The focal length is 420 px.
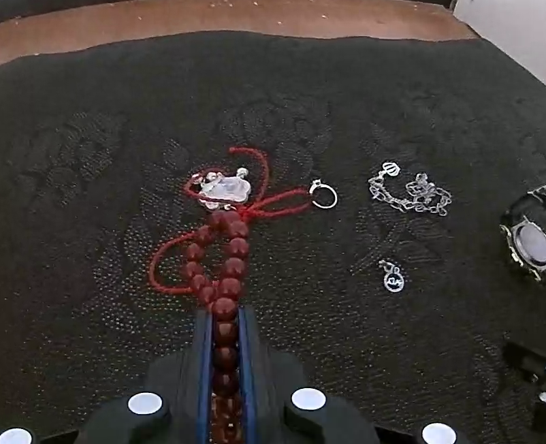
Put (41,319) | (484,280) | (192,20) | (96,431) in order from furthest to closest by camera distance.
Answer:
(192,20), (484,280), (41,319), (96,431)

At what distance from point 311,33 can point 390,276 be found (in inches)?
48.82

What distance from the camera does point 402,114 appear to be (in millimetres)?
351

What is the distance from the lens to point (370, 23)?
1415 millimetres

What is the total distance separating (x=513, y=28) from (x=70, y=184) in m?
1.73

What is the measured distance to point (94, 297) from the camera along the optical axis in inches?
8.44

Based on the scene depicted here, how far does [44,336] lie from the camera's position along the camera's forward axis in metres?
0.20

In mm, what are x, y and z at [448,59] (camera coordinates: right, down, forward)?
(212, -188, 437)

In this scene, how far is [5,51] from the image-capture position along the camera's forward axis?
1067 millimetres

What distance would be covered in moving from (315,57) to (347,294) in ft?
0.81

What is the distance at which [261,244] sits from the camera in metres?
0.25

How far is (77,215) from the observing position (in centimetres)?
24.3

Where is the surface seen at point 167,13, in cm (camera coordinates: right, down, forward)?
(-34.4, -71.5, 126.5)

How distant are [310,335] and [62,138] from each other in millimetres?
223

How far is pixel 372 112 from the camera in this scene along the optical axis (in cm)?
34.5

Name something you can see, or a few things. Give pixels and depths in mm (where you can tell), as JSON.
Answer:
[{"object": "small pendant", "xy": [391, 279], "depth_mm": 248}, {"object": "dark patterned mat", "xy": [81, 319], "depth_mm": 205}, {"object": "dark red bead bracelet", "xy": [218, 251]}, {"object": "silver charm", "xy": [228, 186], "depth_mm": 263}, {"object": "ring", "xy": [323, 195]}, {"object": "silver chain", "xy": [416, 191]}]

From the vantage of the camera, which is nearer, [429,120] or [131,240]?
[131,240]

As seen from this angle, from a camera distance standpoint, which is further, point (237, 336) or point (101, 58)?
point (101, 58)
